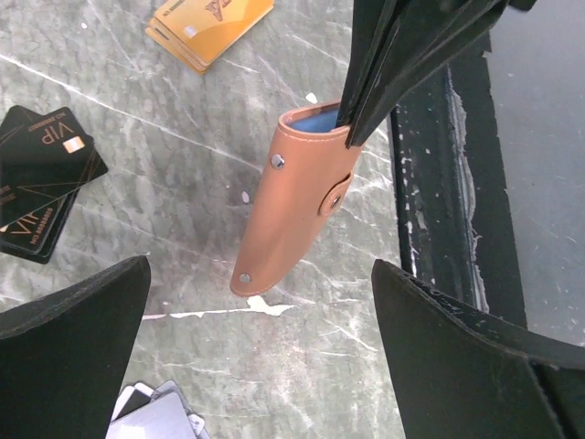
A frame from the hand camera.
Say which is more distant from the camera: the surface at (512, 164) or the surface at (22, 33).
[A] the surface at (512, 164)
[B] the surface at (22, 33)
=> [A] the surface at (512, 164)
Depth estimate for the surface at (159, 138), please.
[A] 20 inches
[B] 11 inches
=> [B] 11 inches
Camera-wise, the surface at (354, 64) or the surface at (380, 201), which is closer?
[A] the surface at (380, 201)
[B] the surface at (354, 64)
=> [B] the surface at (354, 64)
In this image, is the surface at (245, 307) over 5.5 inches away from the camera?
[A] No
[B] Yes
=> [B] Yes
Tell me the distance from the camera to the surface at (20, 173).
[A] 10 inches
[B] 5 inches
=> [A] 10 inches
